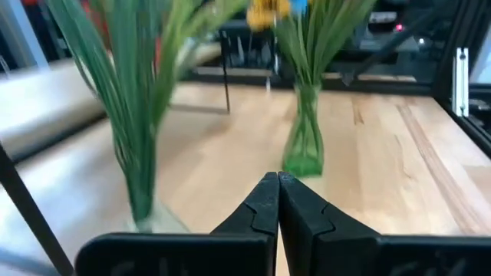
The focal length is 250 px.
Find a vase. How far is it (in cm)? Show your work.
Pixel: (304, 146)
Endpoints: (303, 83), (303, 176)
Size in the image = 176 - 83 = 93 px
True size ≈ 13.0 cm
Depth = focal length · true size / size in the image = 250 · 13.0 / 93 = 34.9 cm
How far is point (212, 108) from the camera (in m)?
0.598
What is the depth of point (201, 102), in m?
0.638
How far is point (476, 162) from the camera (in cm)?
36.8
